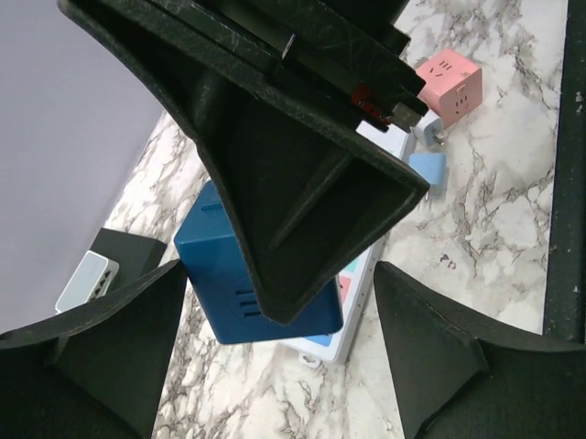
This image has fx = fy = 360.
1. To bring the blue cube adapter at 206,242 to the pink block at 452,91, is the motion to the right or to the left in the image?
right
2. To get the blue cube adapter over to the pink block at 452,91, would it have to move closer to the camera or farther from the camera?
farther
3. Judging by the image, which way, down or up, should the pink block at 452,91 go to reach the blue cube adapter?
down
